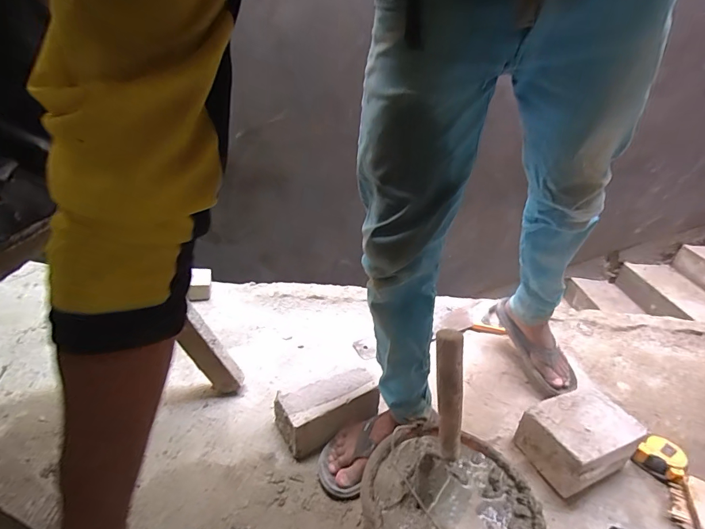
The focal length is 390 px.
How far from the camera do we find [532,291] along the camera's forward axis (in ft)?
2.776

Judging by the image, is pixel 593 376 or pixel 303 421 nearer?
pixel 303 421

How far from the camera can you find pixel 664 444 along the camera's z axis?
771 mm

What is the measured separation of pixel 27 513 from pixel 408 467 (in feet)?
1.485

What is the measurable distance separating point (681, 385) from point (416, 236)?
0.945 m

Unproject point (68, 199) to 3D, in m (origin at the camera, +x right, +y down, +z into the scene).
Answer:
(-0.166, -0.038, 0.225)

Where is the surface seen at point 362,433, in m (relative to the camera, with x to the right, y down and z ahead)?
(0.019, 0.325, 0.739)

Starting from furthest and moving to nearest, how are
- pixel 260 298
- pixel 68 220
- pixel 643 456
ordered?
pixel 260 298 > pixel 643 456 > pixel 68 220

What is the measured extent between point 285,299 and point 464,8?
0.872m

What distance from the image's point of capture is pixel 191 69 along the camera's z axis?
201mm

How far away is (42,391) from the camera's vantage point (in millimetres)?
782

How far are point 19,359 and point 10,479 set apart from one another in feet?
1.987

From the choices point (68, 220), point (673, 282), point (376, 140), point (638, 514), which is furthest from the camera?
point (673, 282)

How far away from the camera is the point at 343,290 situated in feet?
3.872

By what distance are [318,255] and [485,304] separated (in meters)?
1.401

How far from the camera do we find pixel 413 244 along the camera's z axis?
51.9 cm

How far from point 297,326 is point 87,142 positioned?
894 millimetres

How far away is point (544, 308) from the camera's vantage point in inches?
34.63

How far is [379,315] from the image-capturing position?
24.09 inches

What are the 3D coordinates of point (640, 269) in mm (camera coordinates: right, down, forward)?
(1621, 31, 2169)

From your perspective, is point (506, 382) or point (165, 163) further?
point (506, 382)

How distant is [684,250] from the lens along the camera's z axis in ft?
6.868

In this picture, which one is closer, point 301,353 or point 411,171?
point 411,171
